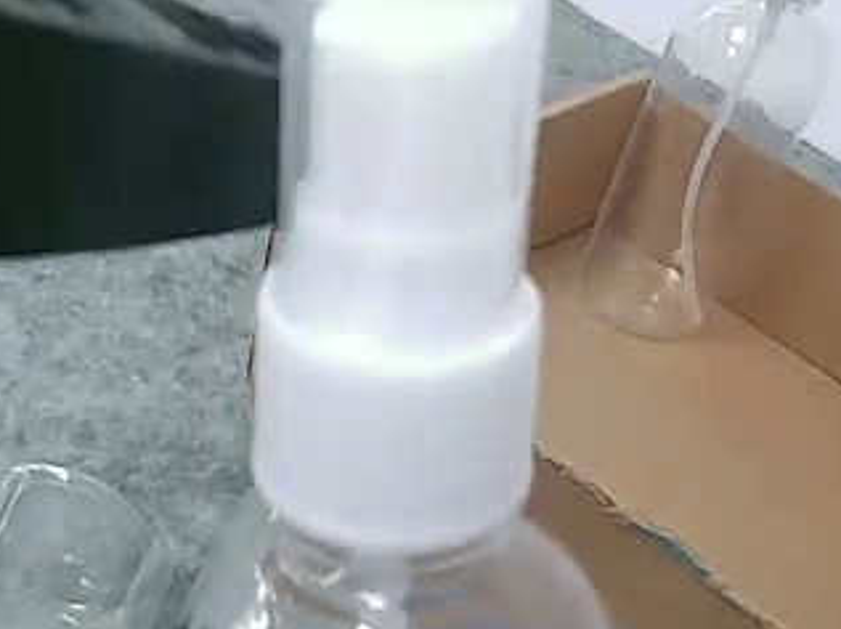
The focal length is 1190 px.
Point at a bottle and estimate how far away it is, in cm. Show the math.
Position in the image: (749, 59)
Opposite edges: (681, 27), (820, 100)
Size in the image = √((820 - 681)² + (100 - 27)²) = 157 px
True size ≈ 4.1 cm
Depth = focal length · true size / size in the image = 1190 · 4.1 / 157 = 31.1 cm
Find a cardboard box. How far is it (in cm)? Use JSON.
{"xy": [773, 487], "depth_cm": 32.2}
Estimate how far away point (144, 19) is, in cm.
8.5
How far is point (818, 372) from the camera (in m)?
0.362
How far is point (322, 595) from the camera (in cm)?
10.0
